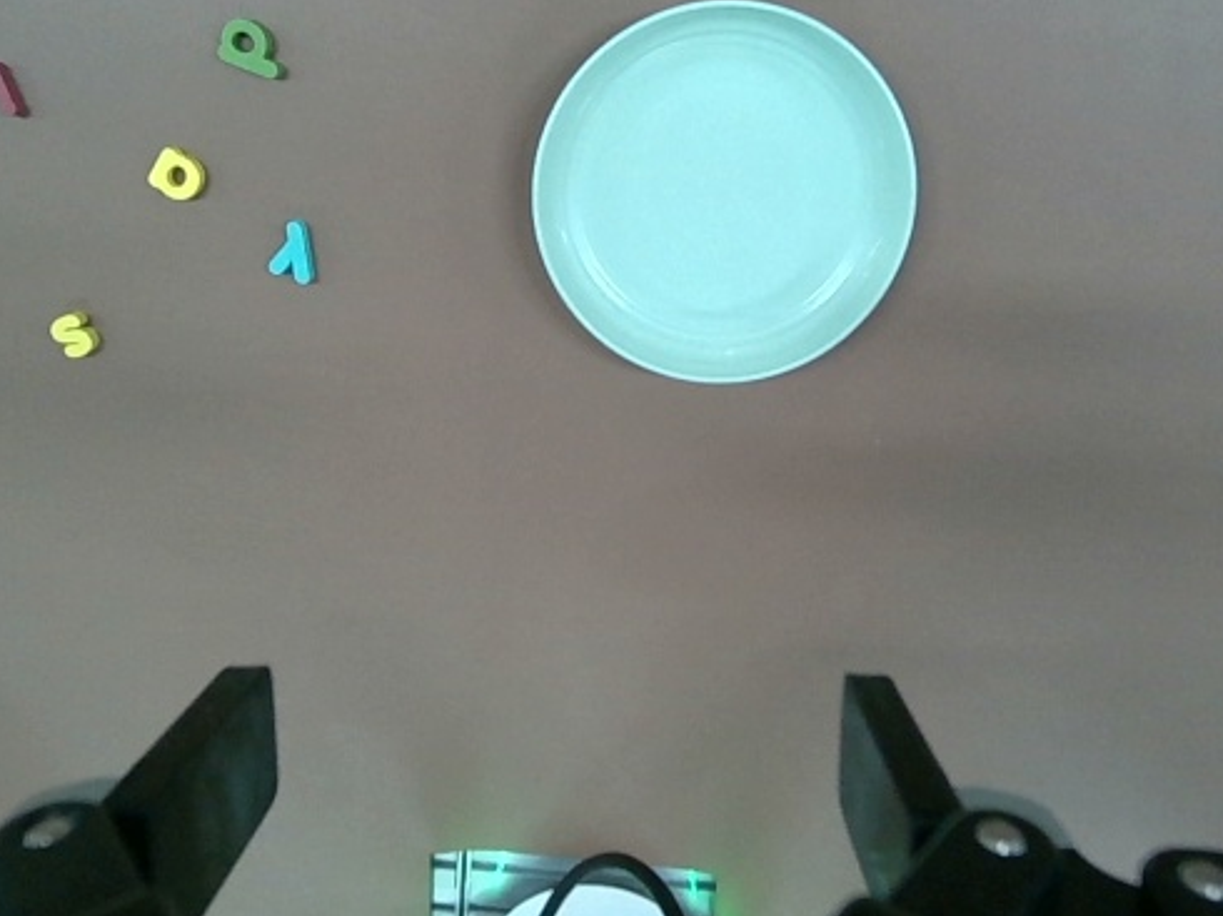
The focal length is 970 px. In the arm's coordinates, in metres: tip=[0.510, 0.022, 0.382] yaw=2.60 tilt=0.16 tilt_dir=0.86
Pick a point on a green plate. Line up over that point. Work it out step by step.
Green plate: at (725, 190)
Spot straight below the gripper: (622, 263)
Offset right in the picture ≈ 0.056 m
Offset up in the picture ≈ 0.039 m
Picture right, in the arm's axes = (cos(yaw), sin(yaw)) = (cos(2.60), sin(2.60)) = (-0.857, 0.516)
Picture up, in the arm's axes = (-sin(yaw), cos(yaw)) = (-0.516, -0.857)
Move = offset right × picture right + offset up × picture up = 0.056 × (-0.857, 0.516) + 0.039 × (-0.516, -0.857) = (-0.068, -0.005) m
Goal = tip + move = (0.510, 0.022) + (-0.068, -0.005) = (0.442, 0.017) m
Length of the move = √((-0.068)² + (-0.005)²) = 0.068 m
Already lined up (within 0.02 m)? 0.068 ≥ 0.02, so no
